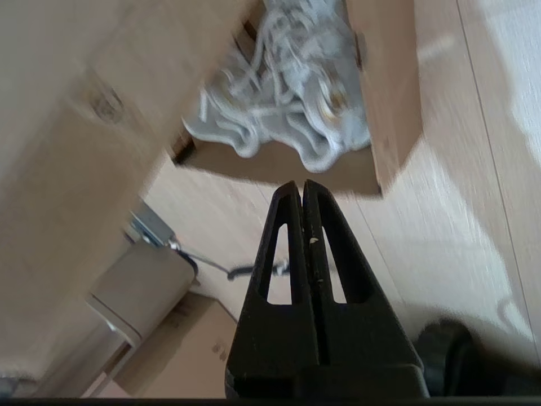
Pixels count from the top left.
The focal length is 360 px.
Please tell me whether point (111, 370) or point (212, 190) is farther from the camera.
point (111, 370)
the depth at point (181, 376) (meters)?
1.144
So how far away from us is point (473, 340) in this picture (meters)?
0.633
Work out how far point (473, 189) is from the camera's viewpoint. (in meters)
0.435
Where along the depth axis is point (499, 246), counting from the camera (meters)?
0.468
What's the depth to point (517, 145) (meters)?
0.370
